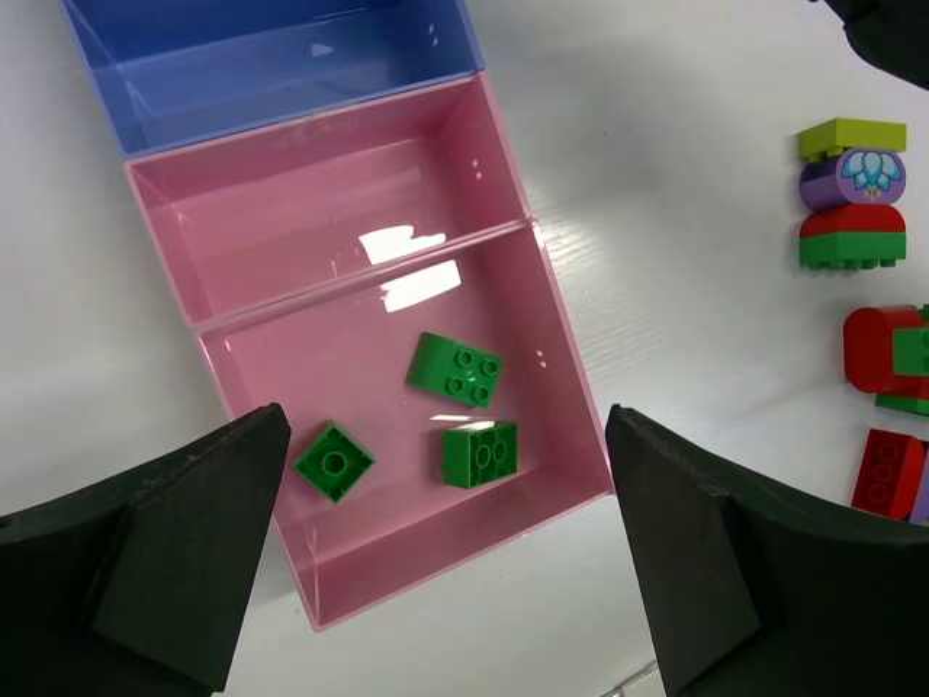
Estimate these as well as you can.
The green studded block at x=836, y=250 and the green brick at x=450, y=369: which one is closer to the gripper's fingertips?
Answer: the green brick
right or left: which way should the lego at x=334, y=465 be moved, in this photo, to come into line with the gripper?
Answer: right
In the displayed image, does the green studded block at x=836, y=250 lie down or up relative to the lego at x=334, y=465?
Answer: up
